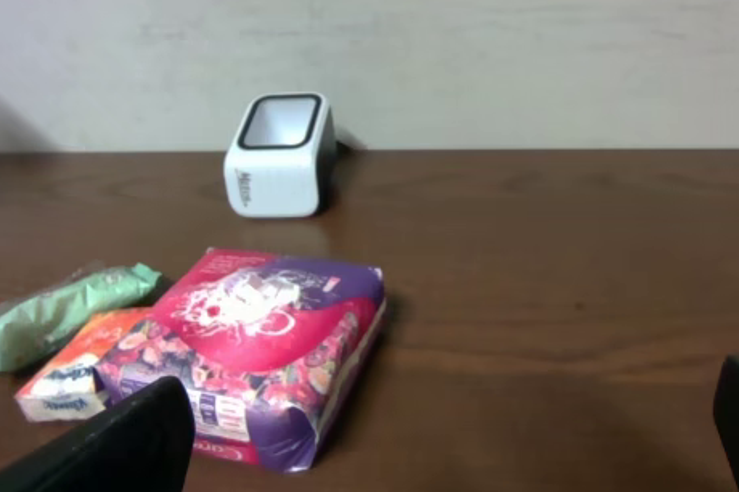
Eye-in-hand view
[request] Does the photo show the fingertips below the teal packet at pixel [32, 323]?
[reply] Yes.
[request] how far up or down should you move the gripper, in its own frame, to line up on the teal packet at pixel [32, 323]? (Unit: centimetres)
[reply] The gripper's vertical error to the teal packet at pixel [32, 323], expressed in its own frame, is 12.3 centimetres down.
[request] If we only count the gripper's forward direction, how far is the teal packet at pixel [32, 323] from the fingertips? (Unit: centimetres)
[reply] The axial distance from the jaws to the teal packet at pixel [32, 323] is 20.0 centimetres.
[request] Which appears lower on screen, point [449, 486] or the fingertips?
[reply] In the picture, point [449, 486] appears lower than the fingertips.
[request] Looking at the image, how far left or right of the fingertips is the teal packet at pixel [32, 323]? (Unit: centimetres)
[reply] Compared with the fingertips, the teal packet at pixel [32, 323] sits off to the side by 26.1 centimetres to the left.
